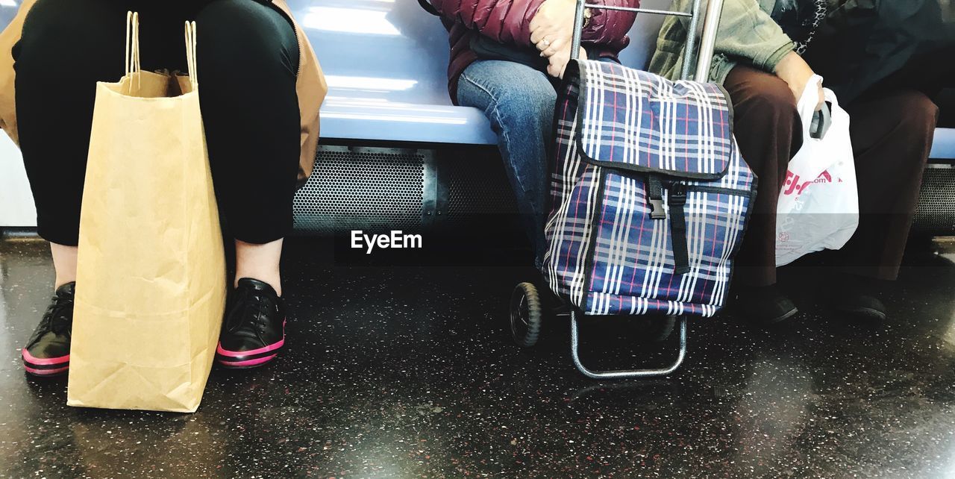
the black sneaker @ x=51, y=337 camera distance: 109.7 centimetres
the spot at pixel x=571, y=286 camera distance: 111.9 centimetres
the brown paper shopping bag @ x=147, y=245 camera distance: 94.1 centimetres
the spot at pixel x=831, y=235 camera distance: 142.0 centimetres
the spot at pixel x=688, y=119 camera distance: 113.9 centimetres
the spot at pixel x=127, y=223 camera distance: 93.2 centimetres
